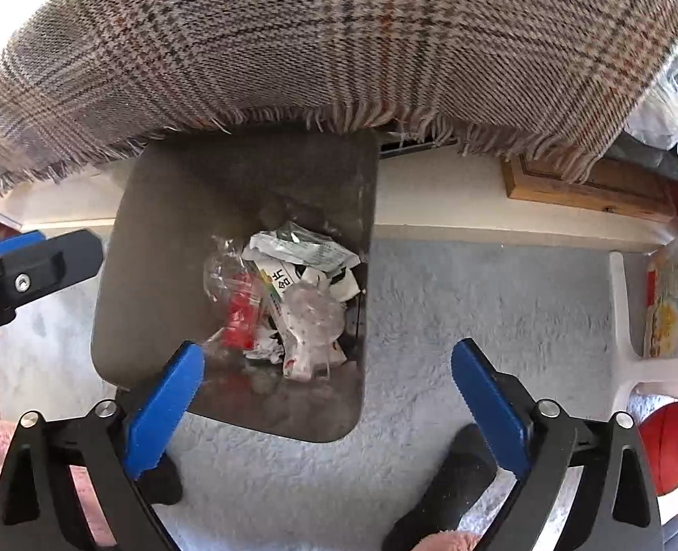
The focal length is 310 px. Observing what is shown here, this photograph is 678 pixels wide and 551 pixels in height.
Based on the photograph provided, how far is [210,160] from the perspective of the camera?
0.742 feet

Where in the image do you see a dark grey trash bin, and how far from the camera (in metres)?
(163,249), 0.237 metres

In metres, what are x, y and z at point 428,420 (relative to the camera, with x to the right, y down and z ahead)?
(0.111, 0.179, 0.346)

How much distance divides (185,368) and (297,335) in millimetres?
241

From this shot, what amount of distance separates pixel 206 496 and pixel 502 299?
0.496m

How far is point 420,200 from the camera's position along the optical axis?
0.357 m

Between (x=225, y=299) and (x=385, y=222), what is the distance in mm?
203

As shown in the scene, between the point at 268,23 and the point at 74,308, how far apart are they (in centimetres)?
61.2

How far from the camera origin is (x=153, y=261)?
22.6cm

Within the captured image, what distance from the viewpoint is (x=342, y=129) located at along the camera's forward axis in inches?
7.14

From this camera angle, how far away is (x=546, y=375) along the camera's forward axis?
0.336 meters

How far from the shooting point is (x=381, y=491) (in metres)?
0.328

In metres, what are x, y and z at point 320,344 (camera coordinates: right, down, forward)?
(-0.019, 0.072, 0.320)

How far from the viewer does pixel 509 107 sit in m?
0.129

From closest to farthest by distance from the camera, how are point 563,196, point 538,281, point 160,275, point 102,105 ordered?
1. point 102,105
2. point 160,275
3. point 563,196
4. point 538,281

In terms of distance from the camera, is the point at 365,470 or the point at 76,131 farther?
the point at 365,470

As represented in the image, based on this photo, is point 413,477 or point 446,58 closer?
point 446,58

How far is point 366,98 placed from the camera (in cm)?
15.0

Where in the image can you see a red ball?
(666, 448)

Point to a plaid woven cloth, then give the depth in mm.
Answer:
[326, 26], 100 mm
